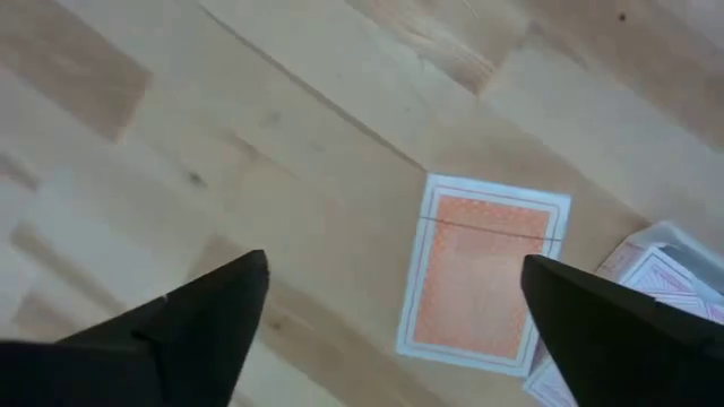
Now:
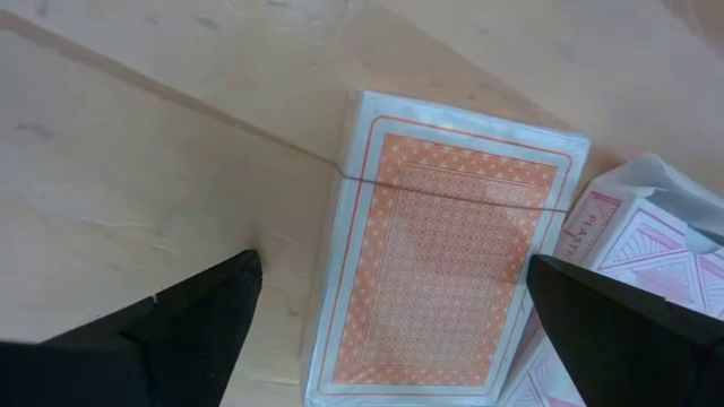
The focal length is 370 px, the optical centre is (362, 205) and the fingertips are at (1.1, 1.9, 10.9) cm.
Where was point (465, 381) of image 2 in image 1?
[502, 353]
